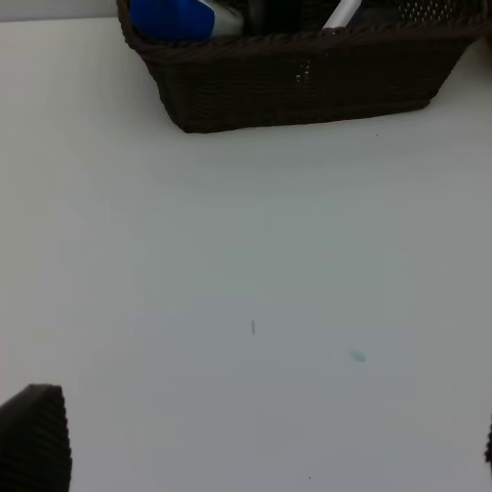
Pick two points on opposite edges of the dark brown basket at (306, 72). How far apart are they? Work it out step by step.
Real span ≈ 25.2 cm
Edges: (147, 66), (454, 66)
Span in the image = 454 − 147 = 307 px
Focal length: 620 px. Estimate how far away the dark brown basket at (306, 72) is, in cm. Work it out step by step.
Distance from the camera = focal length × real span ÷ span in the image = 620 × 25.2 ÷ 307 = 50.9 cm
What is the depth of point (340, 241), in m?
0.470
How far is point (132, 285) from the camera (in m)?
0.437
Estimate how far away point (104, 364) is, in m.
0.399
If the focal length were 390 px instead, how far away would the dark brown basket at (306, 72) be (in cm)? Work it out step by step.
Distance from the camera = focal length × real span ÷ span in the image = 390 × 25.2 ÷ 307 = 32.0 cm
